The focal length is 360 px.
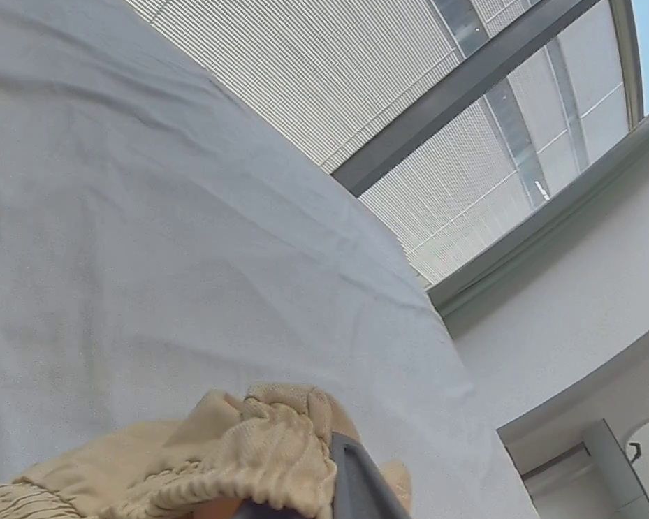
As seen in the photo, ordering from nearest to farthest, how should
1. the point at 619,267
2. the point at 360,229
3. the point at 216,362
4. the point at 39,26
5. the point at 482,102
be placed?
1. the point at 216,362
2. the point at 39,26
3. the point at 360,229
4. the point at 482,102
5. the point at 619,267

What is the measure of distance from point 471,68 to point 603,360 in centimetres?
156.6

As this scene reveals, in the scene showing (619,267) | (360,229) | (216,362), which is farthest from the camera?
(619,267)

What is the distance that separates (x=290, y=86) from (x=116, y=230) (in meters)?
1.086

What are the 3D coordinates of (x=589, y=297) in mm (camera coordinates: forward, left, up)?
(1717, -1447, -211)

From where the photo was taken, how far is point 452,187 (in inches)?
66.38

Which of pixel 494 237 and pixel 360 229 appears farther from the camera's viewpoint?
pixel 494 237

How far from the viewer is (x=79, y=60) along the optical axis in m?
0.439

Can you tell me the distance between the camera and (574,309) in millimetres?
1747

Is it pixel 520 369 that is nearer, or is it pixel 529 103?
pixel 529 103

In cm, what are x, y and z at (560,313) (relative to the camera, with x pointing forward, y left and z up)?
(178.6, -130.4, -30.1)

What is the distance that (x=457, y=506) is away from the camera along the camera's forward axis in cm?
51.9

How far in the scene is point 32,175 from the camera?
0.277 metres

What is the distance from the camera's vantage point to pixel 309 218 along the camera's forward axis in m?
0.852

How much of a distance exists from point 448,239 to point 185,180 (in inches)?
66.45

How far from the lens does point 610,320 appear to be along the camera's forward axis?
1608 mm

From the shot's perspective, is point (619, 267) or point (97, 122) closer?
point (97, 122)

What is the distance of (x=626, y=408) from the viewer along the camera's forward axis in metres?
1.861

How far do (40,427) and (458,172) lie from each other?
1.748 metres

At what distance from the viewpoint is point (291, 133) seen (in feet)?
4.504

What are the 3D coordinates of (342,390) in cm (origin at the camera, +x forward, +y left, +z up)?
(48.3, -2.5, -18.0)

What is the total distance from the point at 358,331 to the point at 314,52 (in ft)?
3.304

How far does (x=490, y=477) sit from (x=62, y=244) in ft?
3.042
